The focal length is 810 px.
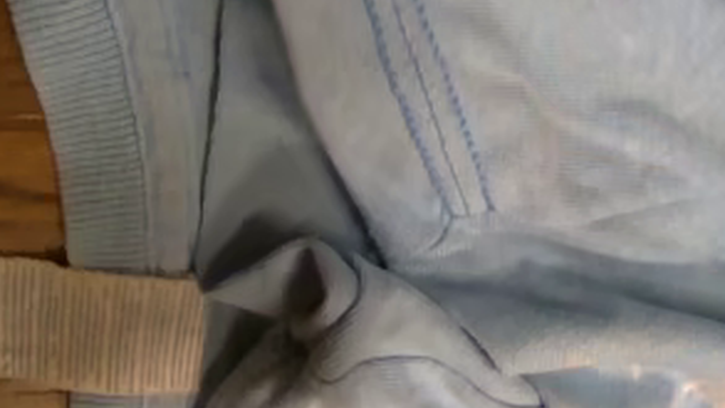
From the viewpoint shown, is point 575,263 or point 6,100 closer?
point 6,100

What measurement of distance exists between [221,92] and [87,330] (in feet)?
0.178

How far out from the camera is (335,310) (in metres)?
0.143

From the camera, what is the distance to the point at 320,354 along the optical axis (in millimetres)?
145

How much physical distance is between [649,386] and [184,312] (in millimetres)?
106

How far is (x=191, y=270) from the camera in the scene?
15.6 centimetres

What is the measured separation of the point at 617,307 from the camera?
0.178 m

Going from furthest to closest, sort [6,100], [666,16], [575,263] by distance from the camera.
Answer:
1. [575,263]
2. [666,16]
3. [6,100]

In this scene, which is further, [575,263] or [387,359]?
[575,263]

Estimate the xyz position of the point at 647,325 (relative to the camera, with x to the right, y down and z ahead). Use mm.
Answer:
(64, 27, 178)

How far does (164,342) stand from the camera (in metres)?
0.160

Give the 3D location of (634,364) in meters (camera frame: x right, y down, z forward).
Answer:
(0.061, 0.036, 0.178)

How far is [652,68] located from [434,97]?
0.046 metres

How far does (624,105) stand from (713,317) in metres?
0.066

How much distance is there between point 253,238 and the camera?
0.512 ft

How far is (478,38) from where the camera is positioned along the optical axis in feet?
0.492

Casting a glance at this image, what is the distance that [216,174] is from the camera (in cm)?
14.8

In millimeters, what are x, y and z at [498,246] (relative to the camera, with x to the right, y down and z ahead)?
(29, 9, 171)

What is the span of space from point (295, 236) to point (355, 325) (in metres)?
0.024

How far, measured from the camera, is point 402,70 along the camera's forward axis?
5.84 inches

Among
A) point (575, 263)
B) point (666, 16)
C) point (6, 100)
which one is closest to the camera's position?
point (6, 100)

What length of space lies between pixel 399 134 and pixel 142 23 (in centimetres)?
5.0
